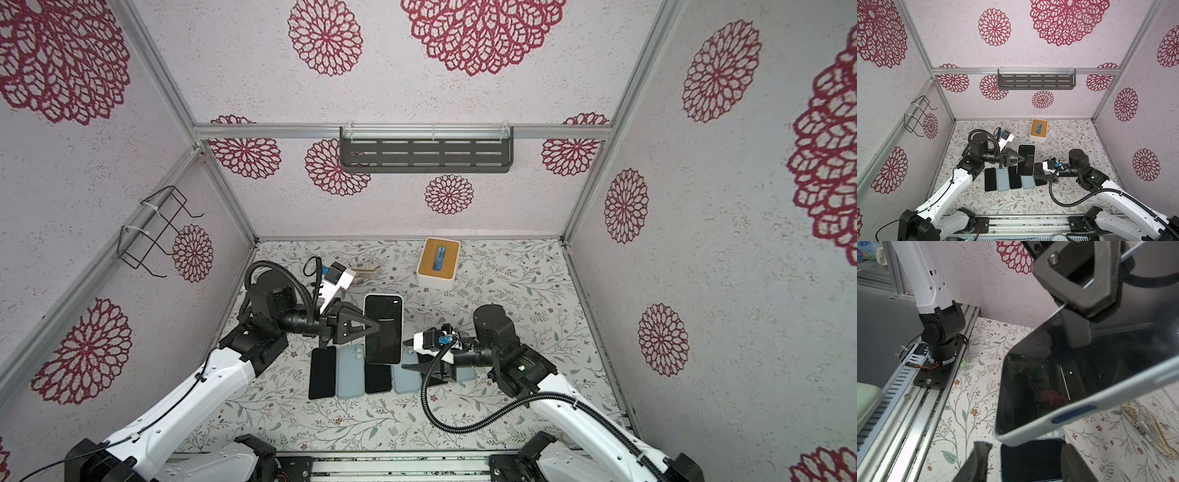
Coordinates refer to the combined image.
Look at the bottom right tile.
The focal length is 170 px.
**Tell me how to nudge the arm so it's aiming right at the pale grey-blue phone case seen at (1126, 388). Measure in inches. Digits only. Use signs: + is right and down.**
[+1.5, -2.0]

